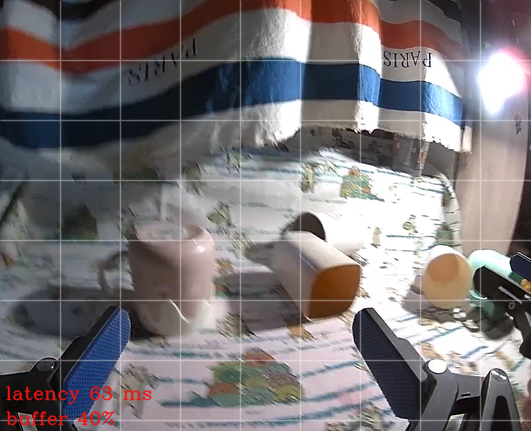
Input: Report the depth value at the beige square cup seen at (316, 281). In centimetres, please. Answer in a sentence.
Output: The camera is 25.6 cm from the beige square cup seen at (316, 281).
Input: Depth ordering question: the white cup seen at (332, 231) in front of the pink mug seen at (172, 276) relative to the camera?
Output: no
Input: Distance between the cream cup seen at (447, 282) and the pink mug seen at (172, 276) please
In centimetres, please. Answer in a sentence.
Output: My estimate is 33.5 cm.
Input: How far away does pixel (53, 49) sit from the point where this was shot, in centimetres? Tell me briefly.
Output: Depth: 25.7 cm.
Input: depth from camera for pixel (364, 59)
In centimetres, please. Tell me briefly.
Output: Depth: 35.4 cm.
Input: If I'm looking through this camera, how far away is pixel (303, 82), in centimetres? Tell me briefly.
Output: Approximately 38.2 cm.
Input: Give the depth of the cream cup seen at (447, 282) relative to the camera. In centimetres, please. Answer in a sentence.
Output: The cream cup seen at (447, 282) sits about 28.4 cm away.
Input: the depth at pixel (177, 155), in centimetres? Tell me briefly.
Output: About 31.7 cm.
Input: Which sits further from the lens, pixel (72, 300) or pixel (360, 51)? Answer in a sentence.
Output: Pixel (360, 51) is deeper.
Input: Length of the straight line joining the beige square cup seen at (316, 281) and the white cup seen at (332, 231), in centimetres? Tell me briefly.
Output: Roughly 12.9 cm in a straight line.
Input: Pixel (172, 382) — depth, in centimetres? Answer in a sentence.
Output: Its depth is about 16.7 cm.
